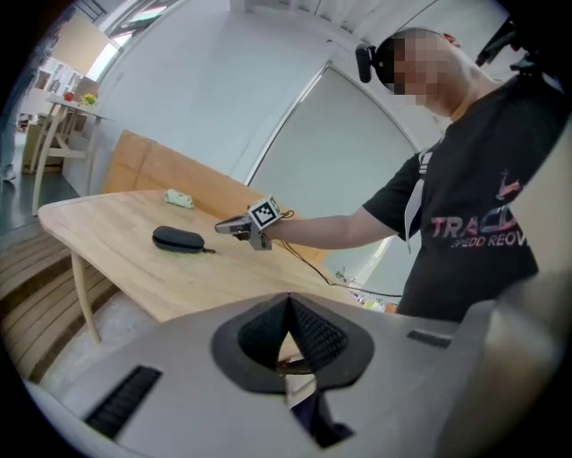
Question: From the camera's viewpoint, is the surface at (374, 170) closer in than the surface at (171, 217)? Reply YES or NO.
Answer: NO

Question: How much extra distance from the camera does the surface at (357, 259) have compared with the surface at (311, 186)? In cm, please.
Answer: 30.4

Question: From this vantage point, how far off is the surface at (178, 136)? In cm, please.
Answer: 67.4

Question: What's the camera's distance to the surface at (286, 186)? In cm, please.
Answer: 107.9

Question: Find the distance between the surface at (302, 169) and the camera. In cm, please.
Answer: 107.1

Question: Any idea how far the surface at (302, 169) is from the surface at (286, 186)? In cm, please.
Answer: 20.1

